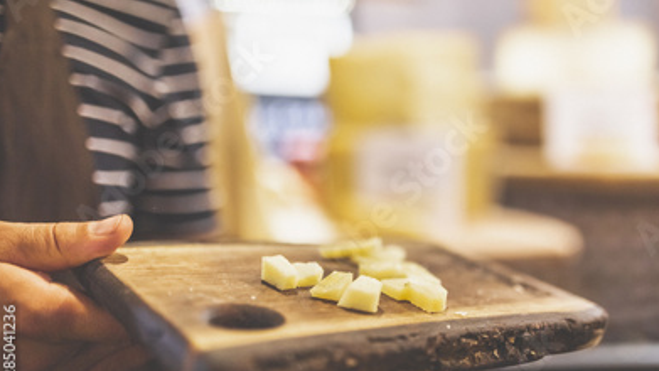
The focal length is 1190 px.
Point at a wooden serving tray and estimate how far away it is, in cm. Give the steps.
Position in the image: (322, 334)
Edges: (95, 299), (600, 329)
Apparent span = √((600 - 95)² + (329 - 299)²) = 506 px
Real span ≈ 33.2 cm
Depth = focal length · real span / apparent span = 1190 · 33.2 / 506 = 78.1 cm
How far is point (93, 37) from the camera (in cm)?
106.3
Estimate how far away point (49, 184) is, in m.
0.963
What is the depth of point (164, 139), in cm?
112.6
